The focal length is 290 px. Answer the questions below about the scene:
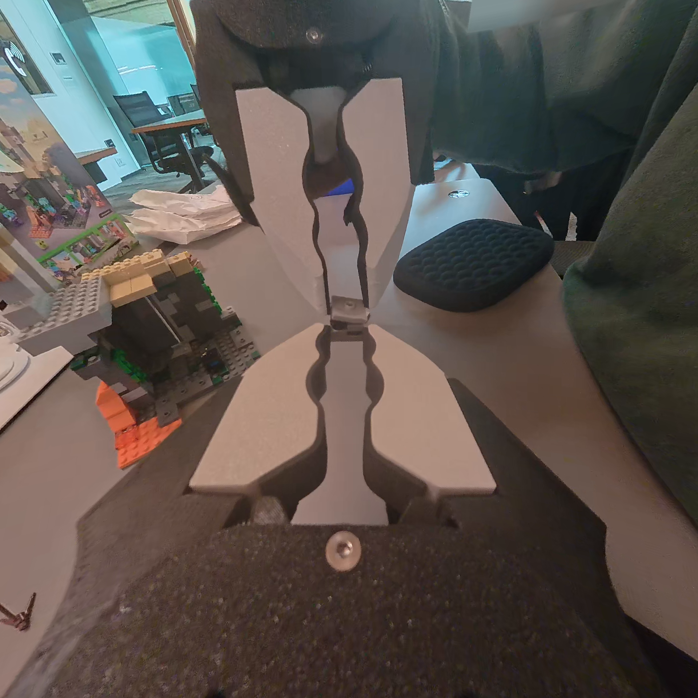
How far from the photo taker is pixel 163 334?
0.294 metres

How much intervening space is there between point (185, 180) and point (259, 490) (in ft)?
16.669

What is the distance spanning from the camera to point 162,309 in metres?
0.280

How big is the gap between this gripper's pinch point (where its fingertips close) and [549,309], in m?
0.234

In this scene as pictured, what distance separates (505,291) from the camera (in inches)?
11.51

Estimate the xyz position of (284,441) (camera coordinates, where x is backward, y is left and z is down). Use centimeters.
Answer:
(-7.2, 1.6, 2.3)

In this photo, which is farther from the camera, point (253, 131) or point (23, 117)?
point (23, 117)

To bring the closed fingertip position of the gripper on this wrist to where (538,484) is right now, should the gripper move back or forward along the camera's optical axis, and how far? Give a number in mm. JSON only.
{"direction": "back", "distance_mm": 80}

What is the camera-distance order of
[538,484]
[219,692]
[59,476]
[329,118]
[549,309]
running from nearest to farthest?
[219,692]
[538,484]
[329,118]
[59,476]
[549,309]

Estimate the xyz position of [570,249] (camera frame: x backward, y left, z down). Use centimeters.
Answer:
(-40.9, -30.9, -13.9)

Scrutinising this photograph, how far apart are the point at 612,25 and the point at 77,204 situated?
677 mm

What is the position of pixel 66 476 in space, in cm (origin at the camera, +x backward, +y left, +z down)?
(-22.1, 21.3, 9.6)

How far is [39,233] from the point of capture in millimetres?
416

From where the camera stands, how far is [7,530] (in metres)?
0.198

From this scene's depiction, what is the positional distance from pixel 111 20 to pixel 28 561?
22.871ft

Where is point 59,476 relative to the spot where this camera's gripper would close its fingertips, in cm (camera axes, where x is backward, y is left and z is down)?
(-7.8, 21.8, 10.6)

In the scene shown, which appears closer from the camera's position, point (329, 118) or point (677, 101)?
point (329, 118)

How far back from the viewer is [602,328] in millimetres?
219

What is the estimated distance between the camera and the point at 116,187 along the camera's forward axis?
14.799ft

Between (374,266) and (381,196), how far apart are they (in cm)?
2.9

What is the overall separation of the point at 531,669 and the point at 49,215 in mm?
652

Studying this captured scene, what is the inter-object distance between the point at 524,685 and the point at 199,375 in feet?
0.940

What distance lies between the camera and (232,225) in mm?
541

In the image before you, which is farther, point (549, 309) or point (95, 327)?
point (549, 309)

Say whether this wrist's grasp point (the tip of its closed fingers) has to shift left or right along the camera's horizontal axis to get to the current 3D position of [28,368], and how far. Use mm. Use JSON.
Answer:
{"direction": "left", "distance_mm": 350}

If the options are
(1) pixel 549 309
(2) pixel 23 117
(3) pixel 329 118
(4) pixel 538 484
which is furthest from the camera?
(2) pixel 23 117

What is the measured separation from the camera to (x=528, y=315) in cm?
27.5
